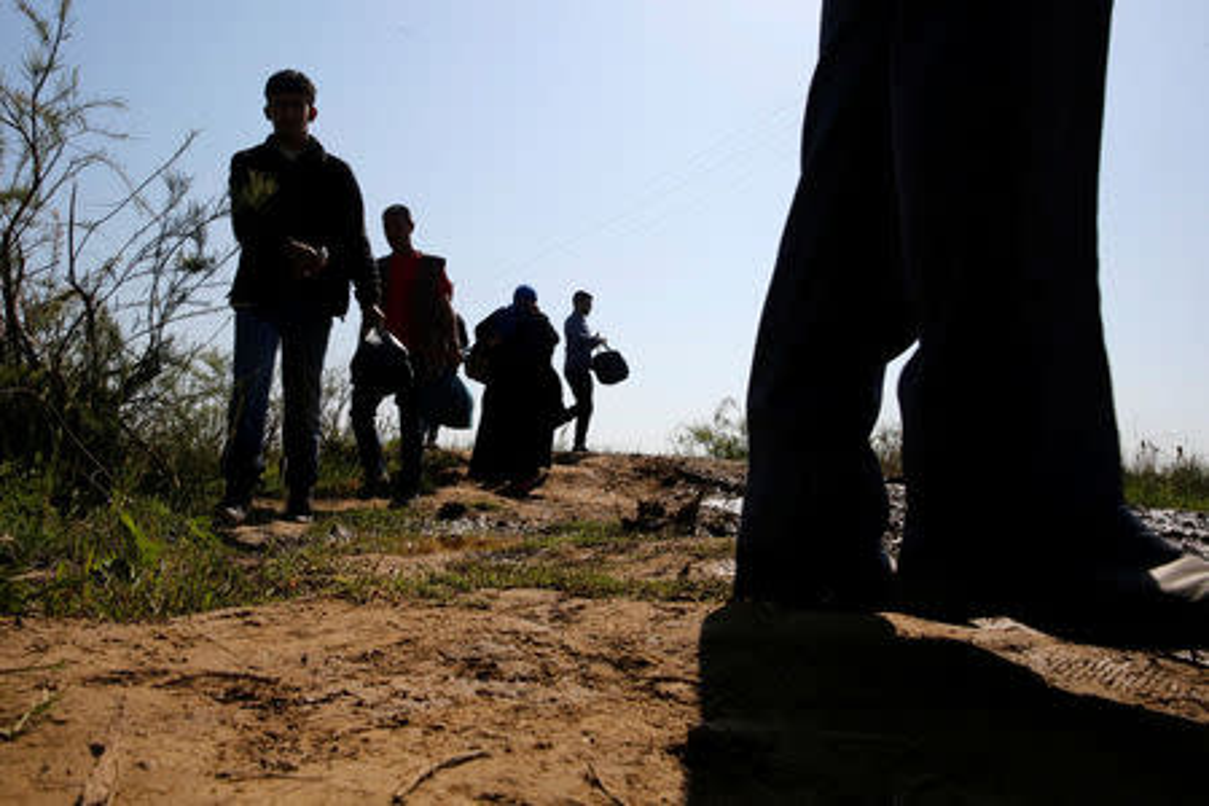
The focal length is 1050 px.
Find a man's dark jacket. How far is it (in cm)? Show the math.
Pixel: (304, 218)
Endpoints: (261, 143), (337, 315)
Span in pixels = √((337 - 261)² + (315 - 143)²) = 188 px
Real span ≈ 70.0 cm
Depth = focal length · real span / span in pixels = 1050 · 70.0 / 188 = 391.0 cm
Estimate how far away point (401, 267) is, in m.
5.392
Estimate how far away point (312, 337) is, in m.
3.909
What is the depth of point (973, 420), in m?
1.794
